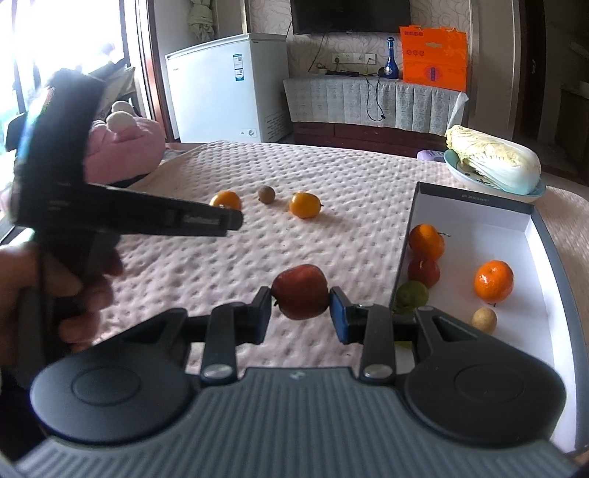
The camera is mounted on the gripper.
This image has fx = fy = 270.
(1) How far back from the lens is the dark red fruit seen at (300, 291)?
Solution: 0.13 m
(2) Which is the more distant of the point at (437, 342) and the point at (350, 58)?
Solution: the point at (350, 58)
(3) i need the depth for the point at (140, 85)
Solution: 1.84 m
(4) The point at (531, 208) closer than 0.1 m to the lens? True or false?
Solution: false
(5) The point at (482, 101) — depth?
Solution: 1.50 m
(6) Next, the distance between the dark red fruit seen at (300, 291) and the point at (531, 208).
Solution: 0.33 m
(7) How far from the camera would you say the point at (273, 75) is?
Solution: 1.77 m
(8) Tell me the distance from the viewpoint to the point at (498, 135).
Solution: 1.57 m
